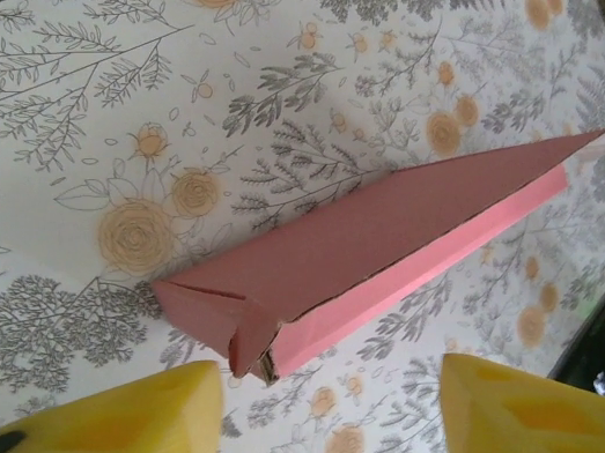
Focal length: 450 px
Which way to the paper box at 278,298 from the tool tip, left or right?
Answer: left
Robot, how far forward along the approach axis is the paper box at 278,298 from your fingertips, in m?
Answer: 0.054
